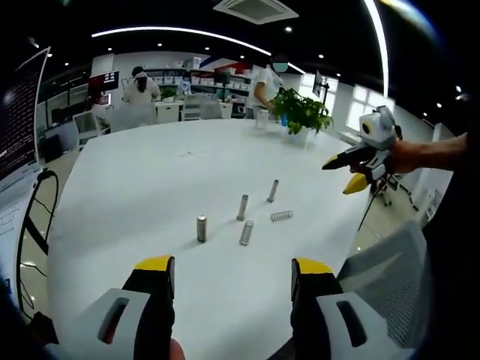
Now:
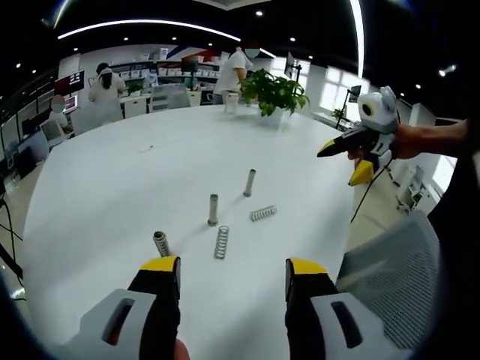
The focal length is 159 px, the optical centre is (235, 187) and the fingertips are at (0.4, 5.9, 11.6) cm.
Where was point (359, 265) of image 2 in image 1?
[360, 268]
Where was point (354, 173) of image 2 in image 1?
[349, 184]
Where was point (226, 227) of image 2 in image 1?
[252, 222]
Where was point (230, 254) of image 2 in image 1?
[252, 245]
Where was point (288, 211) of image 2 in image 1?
[303, 216]
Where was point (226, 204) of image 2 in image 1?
[252, 206]
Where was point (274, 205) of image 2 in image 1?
[291, 211]
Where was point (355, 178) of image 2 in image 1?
[349, 187]
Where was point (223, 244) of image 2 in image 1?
[247, 236]
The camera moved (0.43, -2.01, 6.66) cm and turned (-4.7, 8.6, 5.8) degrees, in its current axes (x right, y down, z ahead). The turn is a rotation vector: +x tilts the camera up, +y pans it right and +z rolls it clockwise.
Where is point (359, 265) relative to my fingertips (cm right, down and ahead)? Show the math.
Match in image 1: (360, 268)
Lens distortion: too large to triangulate
Estimated depth ≈ 18.5 cm
Right of the camera ≈ 21.3 cm
Down from the camera ≈ 13.5 cm
From the fingertips = (right, down, depth) - fingertips = (21.3, 13.5, 18.5) - (0.4, 5.9, 11.6) = (20.9, 7.6, 6.9) cm
Is that point where the fingertips would close? no
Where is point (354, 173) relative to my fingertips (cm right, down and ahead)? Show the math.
Match in image 1: (349, 184)
Lens distortion: too large to triangulate
Estimated depth ≈ 18.4 cm
Right of the camera ≈ 17.3 cm
Down from the camera ≈ -2.0 cm
From the fingertips = (right, down, depth) - fingertips = (17.3, -2.0, 18.4) - (0.4, 5.9, 11.6) = (16.9, -7.9, 6.8) cm
Is that point where the fingertips would close? no
